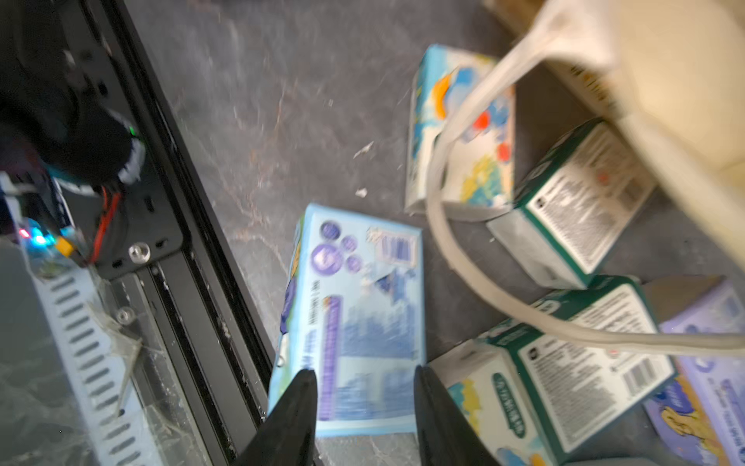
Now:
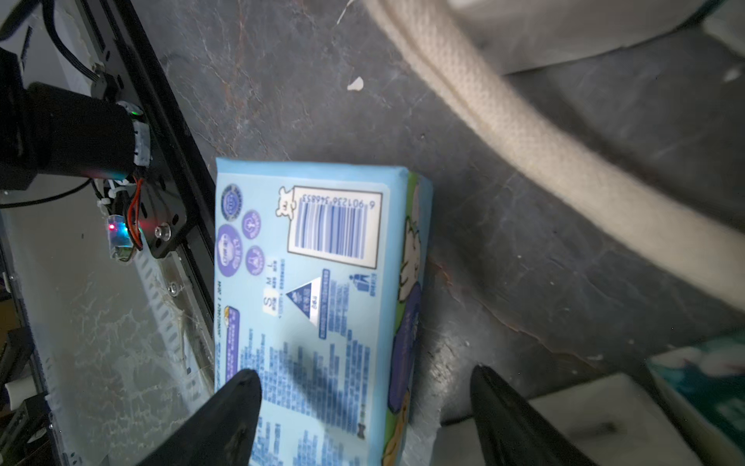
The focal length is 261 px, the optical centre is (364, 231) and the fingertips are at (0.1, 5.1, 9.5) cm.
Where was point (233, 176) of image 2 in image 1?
[329, 217]
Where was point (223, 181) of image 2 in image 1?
[320, 218]
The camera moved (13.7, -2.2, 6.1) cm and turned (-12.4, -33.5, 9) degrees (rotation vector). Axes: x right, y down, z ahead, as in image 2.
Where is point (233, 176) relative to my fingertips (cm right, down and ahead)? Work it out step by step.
Same point in image 1: (329, 217)
Lens distortion: small
Without the rotation = (329, 217) rotated by (12.4, 33.5, -9) degrees = (485, 146)
Disparity in x = 485 - 233 = 252 px
Pixels from centre = 485 - 364 = 121 px
Depth = (focal length × move right - pixels from centre × move ahead) / disparity = (261 × 13.7 - 121 × 6.1) / 252 = (3575.7 - 738.1) / 252 = 2837.6 / 252 = 11.3 cm
Right of the camera ≈ -5.7 cm
Down from the camera ≈ -2.2 cm
From the fingertips = (right, down, depth) - fingertips = (-5.7, -2.2, 11.3) - (0.1, 5.1, 9.5) = (-5.8, -7.3, 1.8) cm
Would closing now pinch that exact spot? no
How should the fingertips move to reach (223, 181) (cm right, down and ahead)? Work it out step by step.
Same point in image 1: (320, 218)
Lens distortion: small
Without the rotation = (320, 218) rotated by (12.4, 33.5, -9) degrees = (474, 150)
Disparity in x = 474 - 223 = 251 px
Pixels from centre = 474 - 364 = 110 px
Depth = (focal length × move right - pixels from centre × move ahead) / disparity = (261 × 13.7 - 110 × 6.1) / 251 = (3575.7 - 671) / 251 = 2904.7 / 251 = 11.6 cm
Right of the camera = (x - centre x) × depth / focal length = (223 - 364) × 11.6 / 261 = -6.3 cm
Down from the camera = (y - centre y) × depth / focal length = (181 - 231) × 11.6 / 261 = -2.2 cm
From the fingertips = (right, down, depth) - fingertips = (-6.3, -2.2, 11.6) - (0.1, 5.1, 9.5) = (-6.4, -7.3, 2.1) cm
Would closing now pinch that exact spot? no
